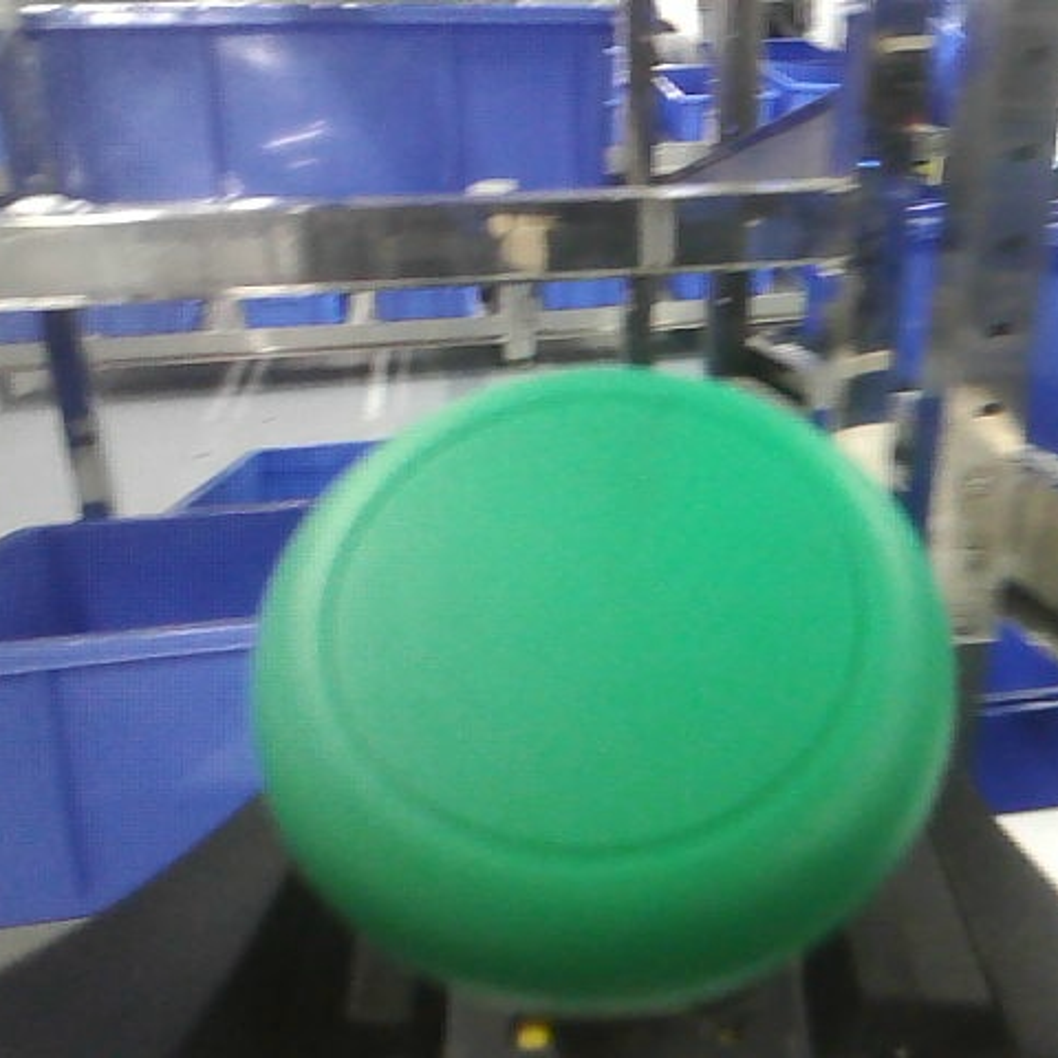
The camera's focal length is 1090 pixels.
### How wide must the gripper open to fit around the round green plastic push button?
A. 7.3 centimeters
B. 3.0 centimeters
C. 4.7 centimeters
C

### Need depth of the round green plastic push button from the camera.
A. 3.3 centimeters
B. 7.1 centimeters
B

